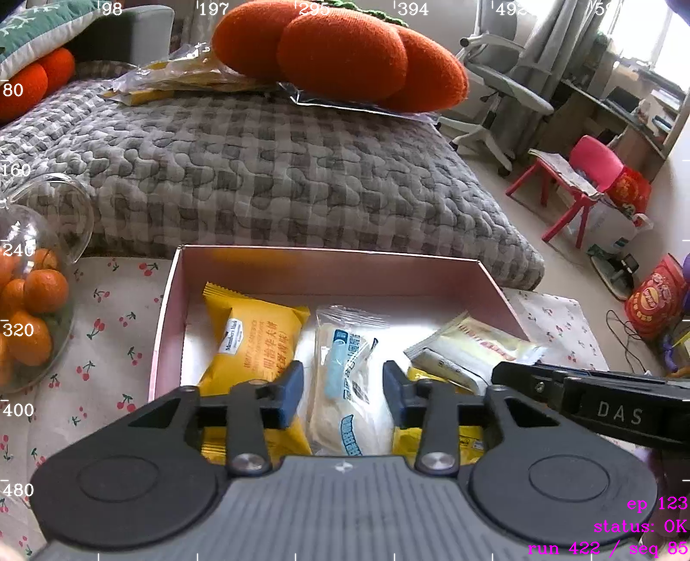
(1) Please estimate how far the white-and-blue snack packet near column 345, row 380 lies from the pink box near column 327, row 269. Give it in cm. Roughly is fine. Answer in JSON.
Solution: {"result_cm": 9}
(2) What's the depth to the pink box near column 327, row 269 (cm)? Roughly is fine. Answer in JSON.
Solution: {"result_cm": 24}
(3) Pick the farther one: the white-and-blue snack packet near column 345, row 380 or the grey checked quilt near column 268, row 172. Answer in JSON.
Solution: {"result": "grey checked quilt"}
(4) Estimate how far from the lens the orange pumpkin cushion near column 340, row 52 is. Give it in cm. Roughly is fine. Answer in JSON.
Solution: {"result_cm": 25}
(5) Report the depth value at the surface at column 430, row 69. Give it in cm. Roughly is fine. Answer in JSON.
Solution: {"result_cm": 29}
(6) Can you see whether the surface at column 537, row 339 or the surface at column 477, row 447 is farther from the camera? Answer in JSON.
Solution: {"result": "surface at column 537, row 339"}
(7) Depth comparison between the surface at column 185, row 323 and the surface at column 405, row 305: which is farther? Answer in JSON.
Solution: {"result": "surface at column 405, row 305"}
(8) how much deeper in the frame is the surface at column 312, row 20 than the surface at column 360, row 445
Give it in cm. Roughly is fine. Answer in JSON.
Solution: {"result_cm": 9}
